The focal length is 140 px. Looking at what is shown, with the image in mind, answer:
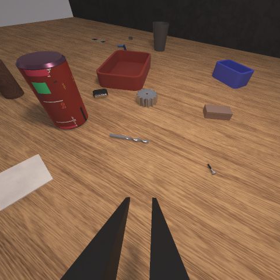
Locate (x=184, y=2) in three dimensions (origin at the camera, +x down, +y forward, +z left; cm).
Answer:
(-67.9, 66.7, -22.8)

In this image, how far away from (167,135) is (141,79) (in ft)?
0.643

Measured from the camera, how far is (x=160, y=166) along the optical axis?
235 mm

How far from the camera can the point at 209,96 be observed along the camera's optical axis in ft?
1.223

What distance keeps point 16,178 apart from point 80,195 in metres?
0.103

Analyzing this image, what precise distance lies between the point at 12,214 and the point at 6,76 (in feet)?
1.011

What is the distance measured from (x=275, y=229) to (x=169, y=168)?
6.27 inches

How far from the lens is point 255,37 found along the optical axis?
58.3 centimetres

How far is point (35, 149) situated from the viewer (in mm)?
273

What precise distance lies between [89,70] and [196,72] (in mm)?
367

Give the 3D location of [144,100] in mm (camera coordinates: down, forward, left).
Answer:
(-92, 333, -15)

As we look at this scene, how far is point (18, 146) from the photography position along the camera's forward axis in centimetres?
27.9

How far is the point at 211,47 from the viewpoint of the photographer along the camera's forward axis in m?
0.668

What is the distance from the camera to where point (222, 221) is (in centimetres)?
17.3

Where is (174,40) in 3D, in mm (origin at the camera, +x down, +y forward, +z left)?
(-539, 742, -195)

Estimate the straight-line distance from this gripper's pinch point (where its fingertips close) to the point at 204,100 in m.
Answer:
0.337

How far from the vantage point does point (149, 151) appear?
0.840 feet

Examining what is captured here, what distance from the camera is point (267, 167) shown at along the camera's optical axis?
219 mm

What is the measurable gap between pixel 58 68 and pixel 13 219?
0.689ft
